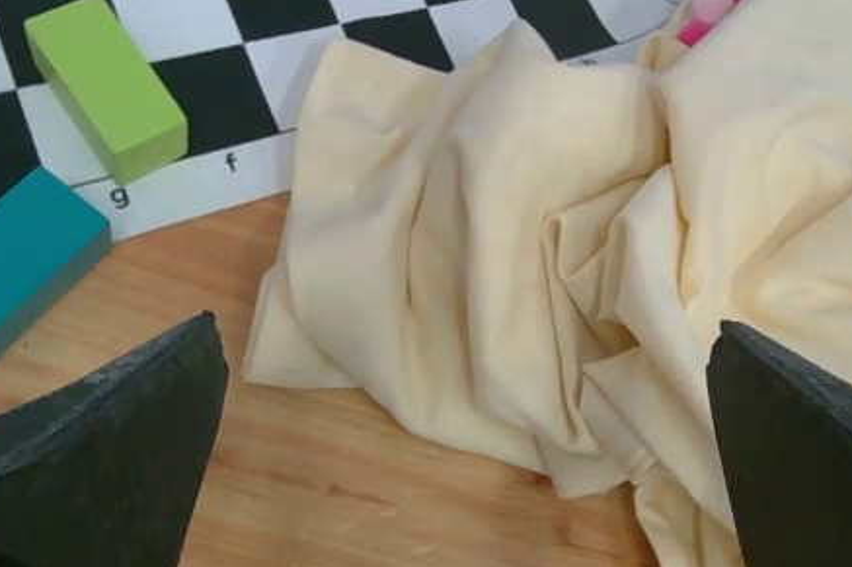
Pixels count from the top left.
How far in front of the end effector tip, along its axis, is the cloth at (788, 182) (mm)? A rough figure will do. Say it as you would aloud. Answer: ninety-seven millimetres
how much left or right till im lined up with the cloth at (788, 182)
Measure in mm. A rough figure will do. Say it as you would aloud. Answer: ninety-eight millimetres to the right
